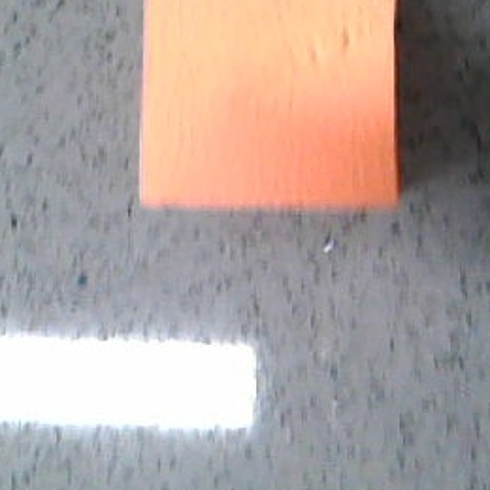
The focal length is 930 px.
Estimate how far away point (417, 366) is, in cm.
26.7
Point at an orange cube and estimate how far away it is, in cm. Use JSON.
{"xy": [268, 102], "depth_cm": 21.6}
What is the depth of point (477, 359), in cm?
26.5
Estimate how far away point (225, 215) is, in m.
0.275
